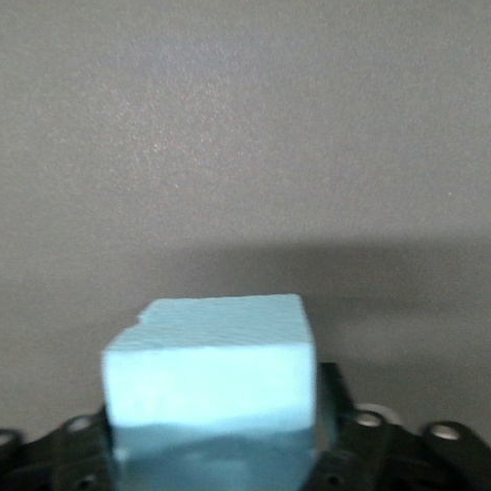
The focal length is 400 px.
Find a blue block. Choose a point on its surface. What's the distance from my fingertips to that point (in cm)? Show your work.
Where the fingertips would meet: pixel (237, 398), depth ≈ 16.4 cm
Blue block: pixel (209, 381), depth ≈ 10.8 cm
Forward = object depth - fingertip depth = 10.8 - 16.4 = -5.6 cm
Right of the fingertips ≈ -0.4 cm
Down from the fingertips ≈ -2.6 cm
Distance = √(forward² + right² + down²) = √((-5.6)² + (-0.4)² + (-2.6)²) = 6.2 cm
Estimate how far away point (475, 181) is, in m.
0.16
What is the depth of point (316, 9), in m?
0.15
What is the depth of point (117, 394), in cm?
10.9
